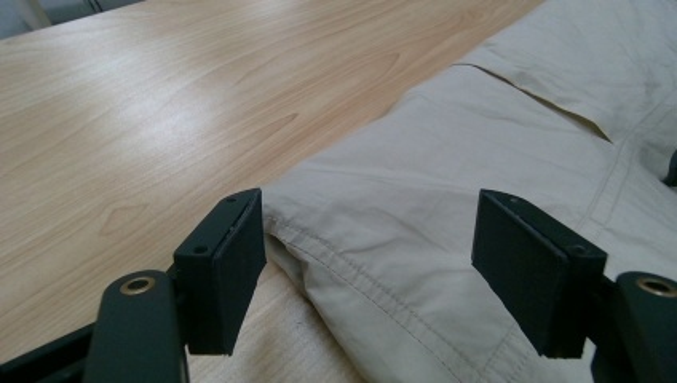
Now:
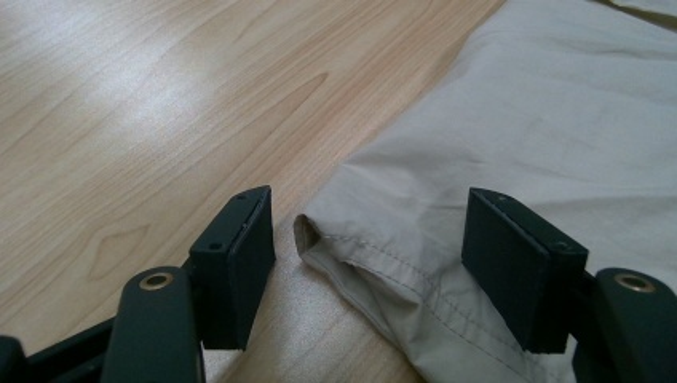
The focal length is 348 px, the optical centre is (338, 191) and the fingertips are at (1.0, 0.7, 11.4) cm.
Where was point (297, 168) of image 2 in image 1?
[261, 176]
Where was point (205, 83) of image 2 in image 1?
[206, 113]
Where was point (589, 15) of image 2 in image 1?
[494, 90]
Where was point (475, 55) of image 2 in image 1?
[402, 104]
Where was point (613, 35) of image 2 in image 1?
[506, 107]
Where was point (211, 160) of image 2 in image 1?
[200, 165]
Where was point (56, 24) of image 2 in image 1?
[105, 62]
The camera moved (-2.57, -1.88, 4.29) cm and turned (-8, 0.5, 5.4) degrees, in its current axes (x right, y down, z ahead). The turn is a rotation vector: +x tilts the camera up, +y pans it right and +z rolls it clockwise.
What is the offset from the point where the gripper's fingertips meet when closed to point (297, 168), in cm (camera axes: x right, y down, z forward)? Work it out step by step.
Match in image 1: (261, 176)
Lens distortion: small
With the camera's turn undone = (261, 176) rotated by (8, -0.5, -5.4) degrees = (253, 134)
Disparity in x = 253 - 297 = -44 px
Pixels from centre = 253 - 338 = -85 px
Depth = (focal length × move right - pixels from centre × move ahead) / disparity = (348 × (-2.57) - (-85) × 4.29) / (-44) = (-894.36 - (-364.65)) / (-44) = -529.71 / (-44) = 12.0 cm
Right of the camera = (x - centre x) × depth / focal length = (297 - 338) × 12.0 / 348 = -1.4 cm
Down from the camera = (y - centre y) × depth / focal length = (168 - 191) × 12.0 / 348 = -0.8 cm
From the fingertips = (right, down, depth) - fingertips = (-1.4, -0.8, 12.0) - (1.0, 0.7, 11.4) = (-2.4, -1.5, 0.6) cm
Is that point where the fingertips would close? maybe
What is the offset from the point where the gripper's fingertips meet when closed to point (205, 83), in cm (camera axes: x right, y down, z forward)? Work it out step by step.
Match in image 1: (206, 113)
Lens distortion: small
With the camera's turn undone = (206, 113) rotated by (8, -0.5, -5.4) degrees = (188, 73)
Disparity in x = 188 - 205 = -17 px
Pixels from centre = 188 - 338 = -150 px
Depth = (focal length × move right - pixels from centre × move ahead) / disparity = (348 × (-2.57) - (-150) × 4.29) / (-17) = (-894.36 - (-643.5)) / (-17) = -250.86 / (-17) = 14.8 cm
Right of the camera = (x - centre x) × depth / focal length = (205 - 338) × 14.8 / 348 = -5.7 cm
Down from the camera = (y - centre y) × depth / focal length = (83 - 191) × 14.8 / 348 = -4.6 cm
From the fingertips = (right, down, depth) - fingertips = (-5.7, -4.6, 14.8) - (1.0, 0.7, 11.4) = (-6.7, -5.3, 3.4) cm
Is that point where the fingertips would close? no
